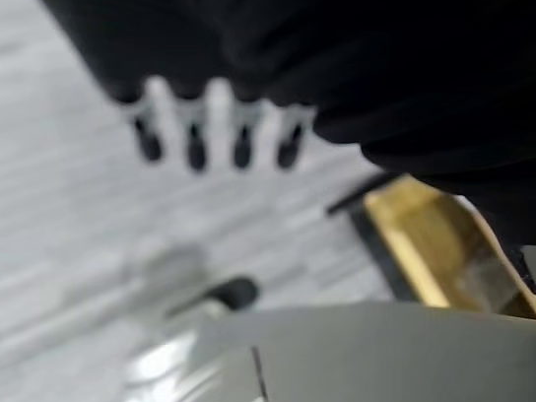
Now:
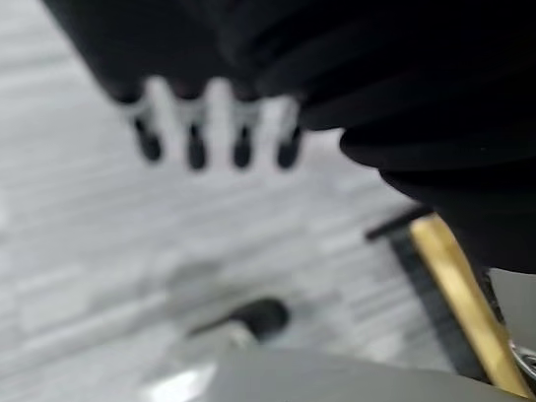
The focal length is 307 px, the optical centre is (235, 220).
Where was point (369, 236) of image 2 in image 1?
[330, 211]
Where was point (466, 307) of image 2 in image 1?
[416, 268]
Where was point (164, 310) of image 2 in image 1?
[142, 296]
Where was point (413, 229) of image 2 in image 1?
[366, 201]
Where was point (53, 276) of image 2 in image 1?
[21, 274]
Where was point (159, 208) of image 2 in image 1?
[125, 197]
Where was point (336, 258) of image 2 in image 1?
[300, 234]
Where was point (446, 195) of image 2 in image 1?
moved
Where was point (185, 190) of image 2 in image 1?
[150, 178]
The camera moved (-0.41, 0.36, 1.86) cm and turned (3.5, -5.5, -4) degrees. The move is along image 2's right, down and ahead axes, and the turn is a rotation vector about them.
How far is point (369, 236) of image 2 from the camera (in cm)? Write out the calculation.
In image 1: (330, 211)
Lens distortion: small
Without the rotation = (330, 211) rotated by (-3.5, 5.5, 4) degrees = (363, 238)
Disparity in x = 363 - 369 = -6 px, too small to triangulate
Estimated depth: about 58.7 cm
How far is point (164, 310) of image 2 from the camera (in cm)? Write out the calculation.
In image 1: (142, 296)
Lens distortion: small
Without the rotation = (142, 296) rotated by (-3.5, 5.5, 4) degrees = (166, 308)
Disparity in x = 166 - 164 = 2 px, too small to triangulate
Estimated depth: about 49.8 cm
